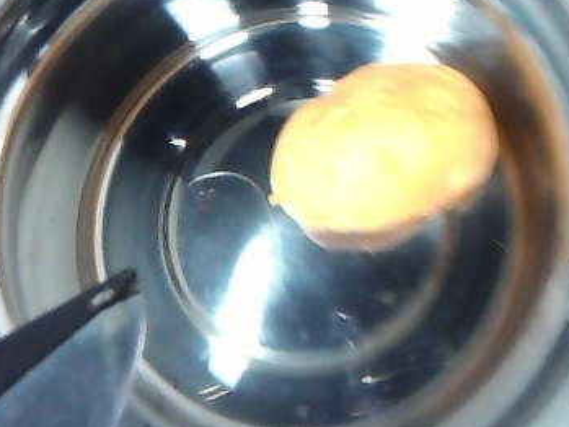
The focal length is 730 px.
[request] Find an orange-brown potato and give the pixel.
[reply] (x=382, y=154)
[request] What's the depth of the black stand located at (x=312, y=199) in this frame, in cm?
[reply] The camera can't see the black stand from here.
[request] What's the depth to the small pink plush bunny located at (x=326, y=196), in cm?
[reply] The camera can't see the small pink plush bunny from here.
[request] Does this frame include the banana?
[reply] No
